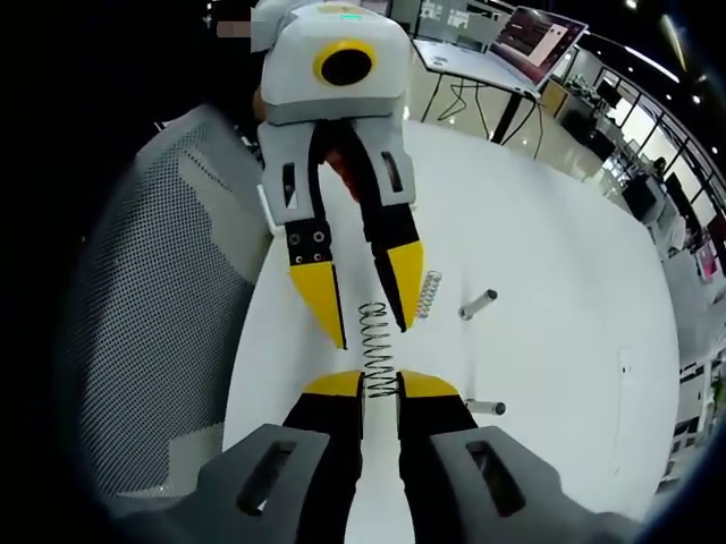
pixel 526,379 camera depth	21.3 centimetres
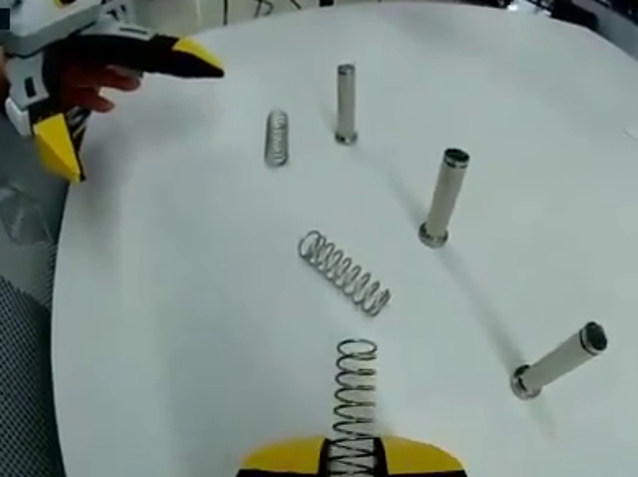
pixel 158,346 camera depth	15.5 centimetres
